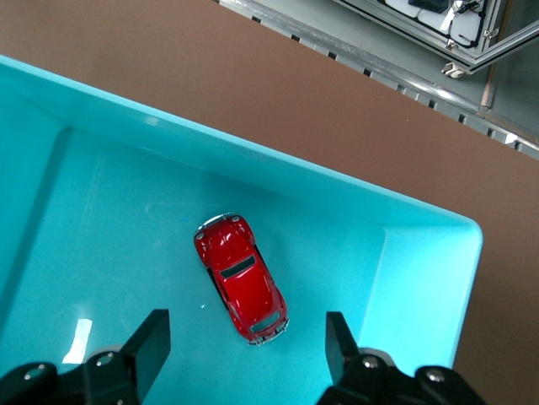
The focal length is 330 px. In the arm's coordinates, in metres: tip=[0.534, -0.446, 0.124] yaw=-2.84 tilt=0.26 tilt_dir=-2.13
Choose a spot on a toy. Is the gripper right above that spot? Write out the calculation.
Toy: pixel (242, 280)
Going straight down, the gripper lands at: (233, 289)
Error right in the image ≈ 0.006 m
Error up in the image ≈ 0.006 m
Image right, in the arm's axes = (cos(yaw), sin(yaw)) = (cos(-2.84), sin(-2.84)) = (-0.955, -0.297)
Image up, in the arm's axes = (-sin(yaw), cos(yaw)) = (0.297, -0.955)
Move = error right * image right + error up * image up = 0.006 * (-0.955, -0.297) + 0.006 * (0.297, -0.955) = (-0.004, -0.008) m
Target = tip + move = (0.534, -0.446) + (-0.004, -0.008) = (0.530, -0.454) m
Length of the move = sqrt((-0.004)^2 + (-0.008)^2) = 0.009 m
Lined up (within 0.02 m)? 0.009 < 0.02, so yes
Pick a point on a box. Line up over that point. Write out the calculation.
Box: pixel (421, 278)
Going straight down, the gripper lands at: (233, 289)
Error right in the image ≈ 0.147 m
Error up in the image ≈ 0.004 m
Image right, in the arm's axes = (cos(yaw), sin(yaw)) = (cos(-2.84), sin(-2.84)) = (-0.955, -0.297)
Image up, in the arm's axes = (-sin(yaw), cos(yaw)) = (0.297, -0.955)
Move = error right * image right + error up * image up = 0.147 * (-0.955, -0.297) + 0.004 * (0.297, -0.955) = (-0.139, -0.047) m
Target = tip + move = (0.534, -0.446) + (-0.139, -0.047) = (0.395, -0.493) m
Length of the move = sqrt((-0.139)^2 + (-0.047)^2) = 0.147 m
Lined up before moving (within 0.02 m)? 0.147 >= 0.02, so no
